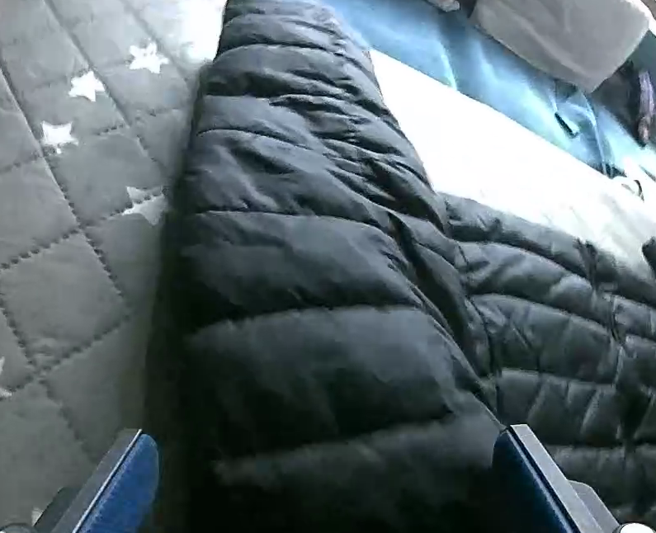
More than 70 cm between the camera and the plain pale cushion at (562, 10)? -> yes
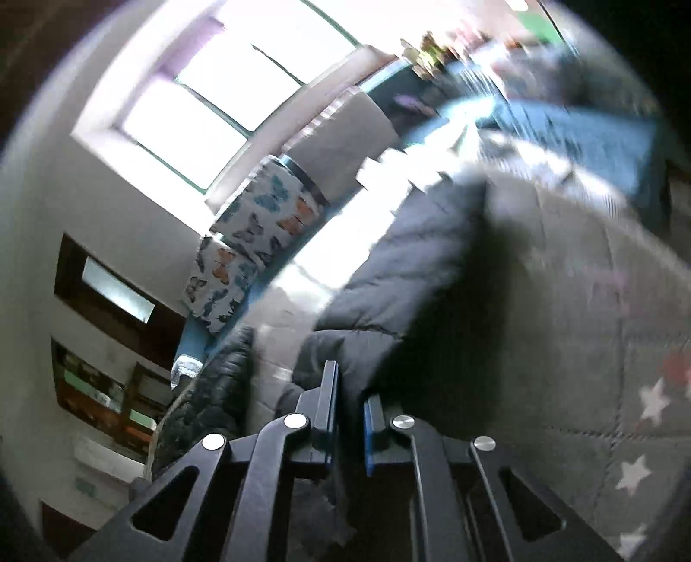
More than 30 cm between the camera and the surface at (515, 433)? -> no
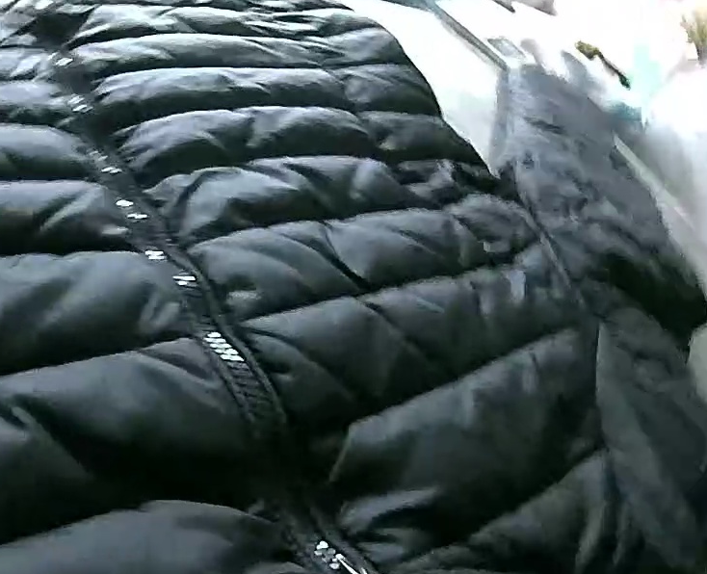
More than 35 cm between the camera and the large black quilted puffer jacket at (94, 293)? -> no
